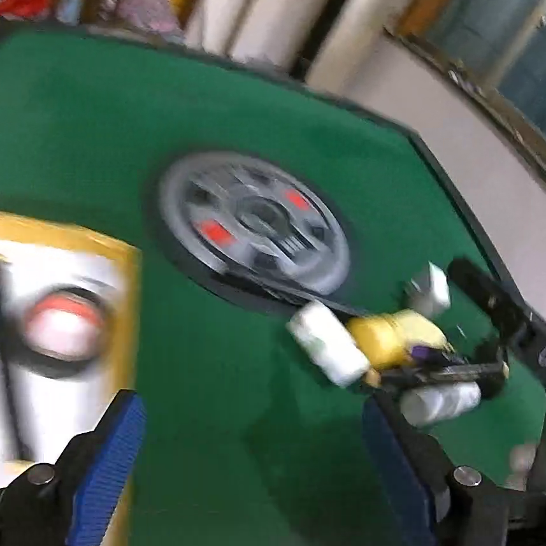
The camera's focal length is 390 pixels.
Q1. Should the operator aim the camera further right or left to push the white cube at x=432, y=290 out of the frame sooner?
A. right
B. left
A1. B.

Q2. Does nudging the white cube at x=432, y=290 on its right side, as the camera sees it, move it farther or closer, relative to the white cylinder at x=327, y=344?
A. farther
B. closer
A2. B.

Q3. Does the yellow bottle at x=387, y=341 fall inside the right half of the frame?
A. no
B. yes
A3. B.

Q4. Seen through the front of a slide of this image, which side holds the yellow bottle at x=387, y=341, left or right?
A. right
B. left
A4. A.

